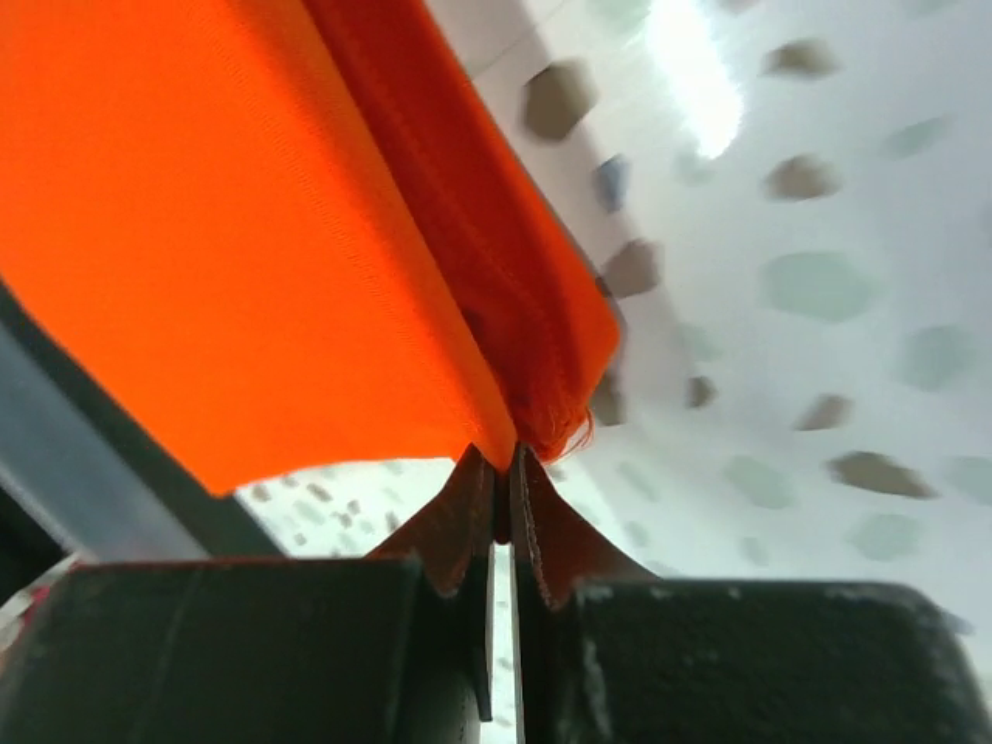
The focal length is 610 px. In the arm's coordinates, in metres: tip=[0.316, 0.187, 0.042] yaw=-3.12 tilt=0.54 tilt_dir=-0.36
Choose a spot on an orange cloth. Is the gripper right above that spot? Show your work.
Orange cloth: at (273, 223)
Spot straight below the gripper: (524, 427)
Offset right in the picture ≈ -0.075 m
Offset up in the picture ≈ 0.040 m
Picture right, in the arm's axes = (cos(yaw), sin(yaw)) = (cos(-3.12), sin(-3.12)) = (-1.000, -0.022)
Picture up, in the arm's axes = (-sin(yaw), cos(yaw)) = (0.022, -1.000)
Move = offset right · picture right + offset up · picture up = -0.075 · (-1.000, -0.022) + 0.040 · (0.022, -1.000) = (0.076, -0.038) m
Target = tip + move = (0.316, 0.187) + (0.076, -0.038) = (0.392, 0.149) m
Length of the move = √(0.076² + (-0.038)²) = 0.085 m
Lined up (within 0.02 m)? 0.085 ≥ 0.02, so no
